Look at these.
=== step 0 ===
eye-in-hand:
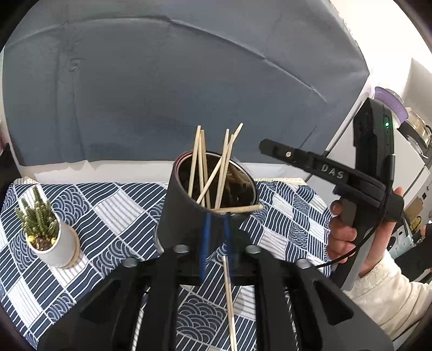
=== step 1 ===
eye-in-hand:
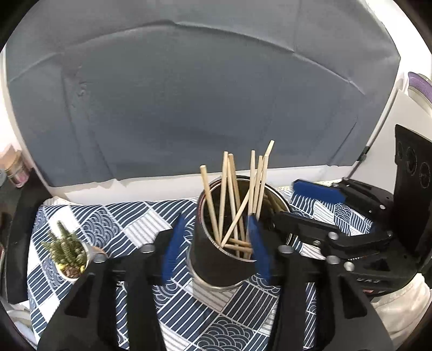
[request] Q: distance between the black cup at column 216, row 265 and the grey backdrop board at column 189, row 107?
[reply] 24.2 centimetres.
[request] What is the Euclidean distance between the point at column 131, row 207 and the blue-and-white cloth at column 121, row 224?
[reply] 4.3 centimetres.
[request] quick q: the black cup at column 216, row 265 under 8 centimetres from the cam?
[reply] No.
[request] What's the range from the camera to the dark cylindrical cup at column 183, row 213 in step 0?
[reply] 16.9 centimetres.
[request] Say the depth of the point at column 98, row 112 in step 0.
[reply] 24.1 centimetres.
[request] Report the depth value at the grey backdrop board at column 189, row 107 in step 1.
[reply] 26.6 centimetres.
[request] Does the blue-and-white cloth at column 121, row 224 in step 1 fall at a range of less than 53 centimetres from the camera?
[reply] Yes.
